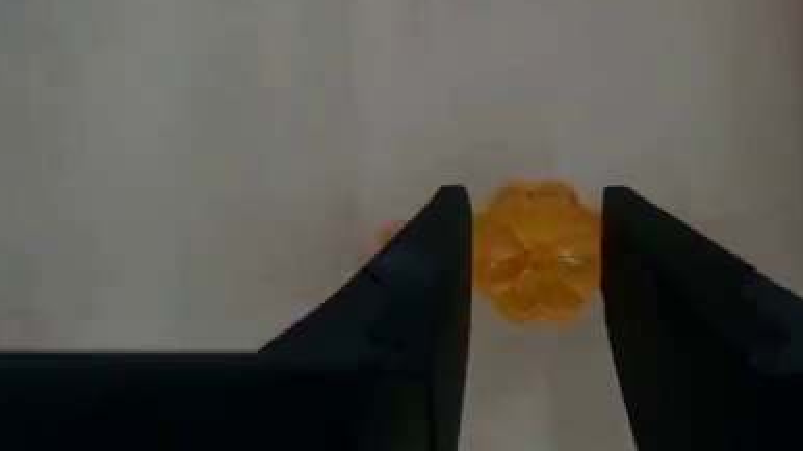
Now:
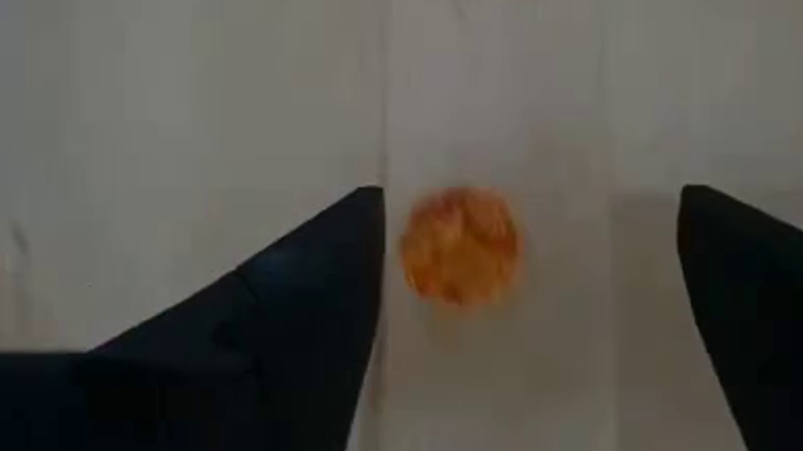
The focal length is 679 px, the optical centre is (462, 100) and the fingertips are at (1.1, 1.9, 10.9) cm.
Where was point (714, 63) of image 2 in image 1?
[644, 72]
